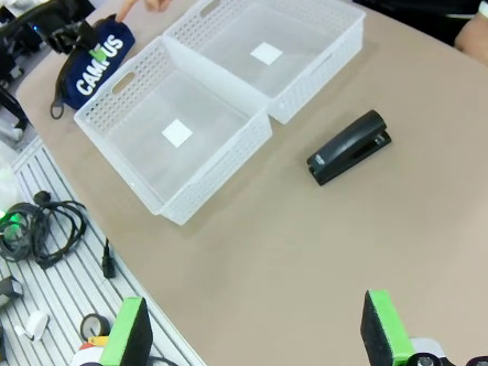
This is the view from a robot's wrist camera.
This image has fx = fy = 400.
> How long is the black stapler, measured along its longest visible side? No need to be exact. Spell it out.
one hundred sixteen millimetres
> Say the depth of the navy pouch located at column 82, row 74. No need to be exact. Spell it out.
seven hundred thirty-four millimetres
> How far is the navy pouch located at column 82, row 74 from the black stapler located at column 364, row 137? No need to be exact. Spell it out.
five hundred sixty-four millimetres
